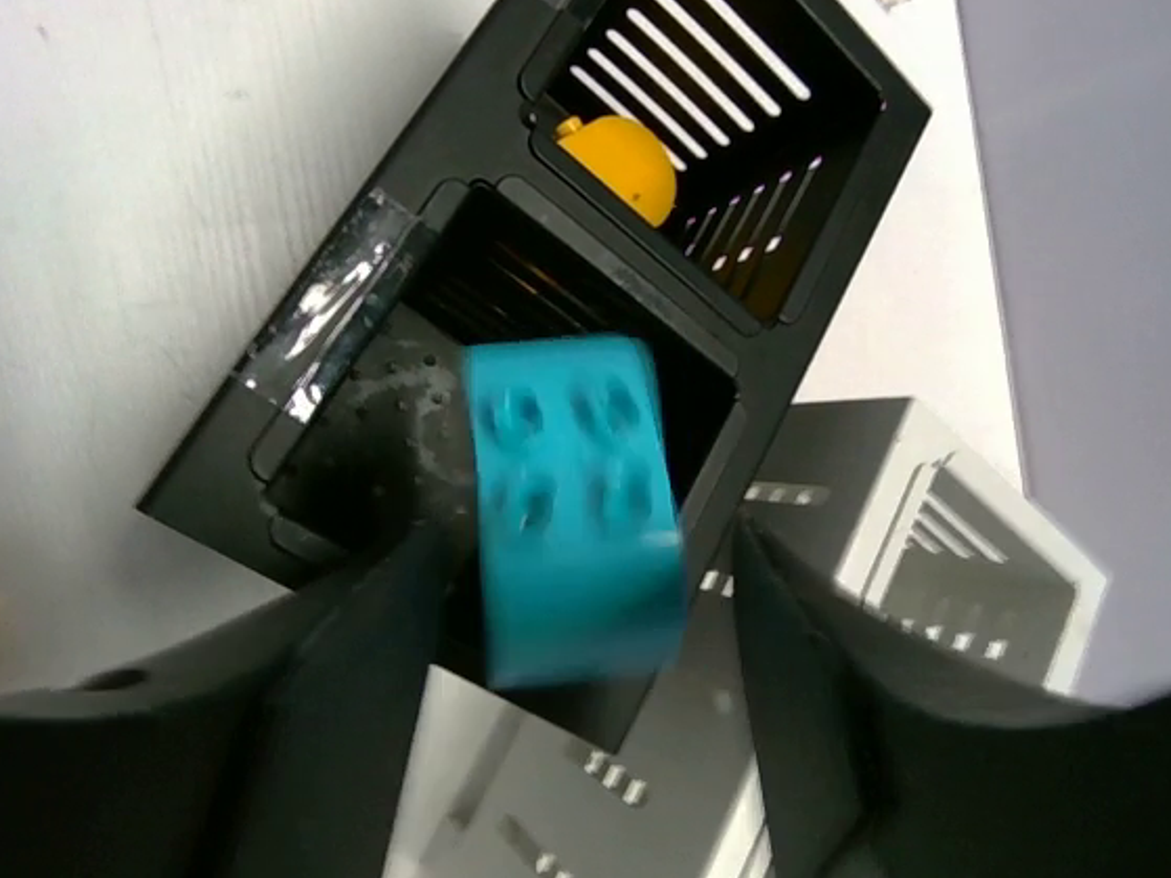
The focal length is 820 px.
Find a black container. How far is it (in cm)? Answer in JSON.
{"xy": [828, 244], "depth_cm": 20.5}
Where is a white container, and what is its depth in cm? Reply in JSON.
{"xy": [903, 535], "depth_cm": 21.5}
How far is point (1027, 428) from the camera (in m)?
0.438
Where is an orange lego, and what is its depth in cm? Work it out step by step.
Pixel: (621, 162)
Edges: (585, 121), (675, 200)
Span in pixels = √((675 − 585)² + (200 − 121)²) = 120 px
Real span ≈ 3.7 cm
Depth = focal length × real span / span in pixels = 820 × 3.7 / 120 = 25.3 cm
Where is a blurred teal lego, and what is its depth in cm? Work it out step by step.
Pixel: (575, 503)
Edges: (563, 337), (590, 680)
Span in pixels = √((590 − 563)² + (680 − 337)²) = 344 px
Real span ≈ 6.1 cm
Depth = focal length × real span / span in pixels = 820 × 6.1 / 344 = 14.5 cm
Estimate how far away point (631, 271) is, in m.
0.178
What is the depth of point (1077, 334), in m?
0.404
